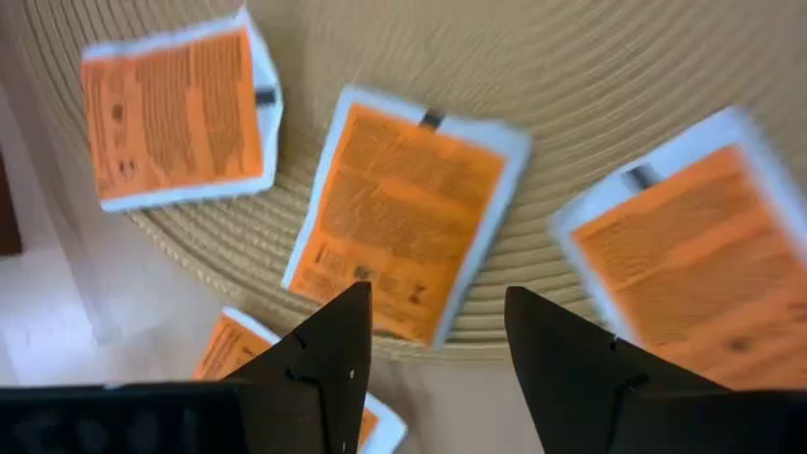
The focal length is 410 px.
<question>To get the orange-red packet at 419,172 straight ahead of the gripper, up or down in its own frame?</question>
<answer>up</answer>
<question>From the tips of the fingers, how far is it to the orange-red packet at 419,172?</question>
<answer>5.0 centimetres</answer>
